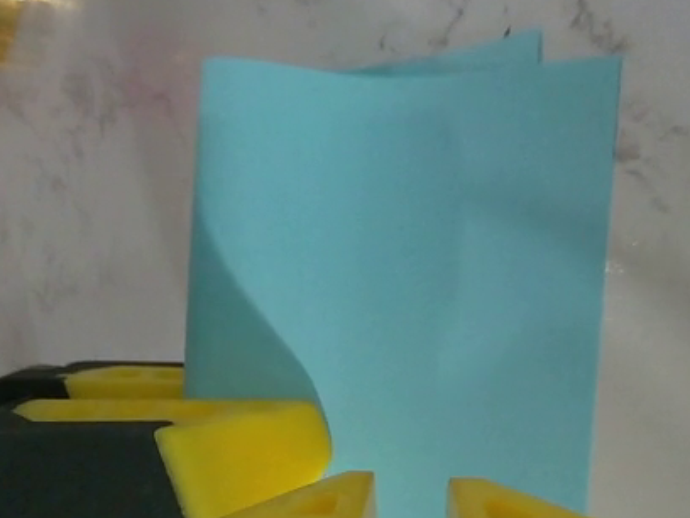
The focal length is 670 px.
Between the sheet at [427, 263] and point [151, 303], the one more in the foreground is the sheet at [427, 263].
Point [312, 209] sits 167 millimetres from the camera.
Point [65, 276] sits 360 millimetres from the camera.
Point [447, 246] lies at roughly 146 millimetres from the camera.
Between point [492, 144] and point [607, 121], the object deeper in the scene is point [492, 144].
Point [607, 115] lies at roughly 114 millimetres from the camera.
The estimated distance from the sheet at [427, 263] to point [492, 144] is 31 millimetres.
